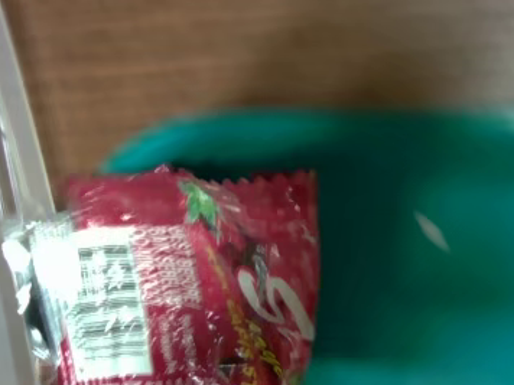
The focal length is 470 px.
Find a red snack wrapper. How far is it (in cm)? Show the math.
Location: (188, 313)
Endpoints: (65, 336), (310, 343)
Span in the image = sqrt((310 - 65)**2 + (343 - 336)**2) = 245 px
True span ~ 4.9 cm
Distance = focal length * true span / span in the image = 470 * 4.9 / 245 = 9.4 cm
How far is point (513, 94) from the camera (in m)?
0.090
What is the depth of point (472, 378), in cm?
10.2
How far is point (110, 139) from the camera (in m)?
0.117
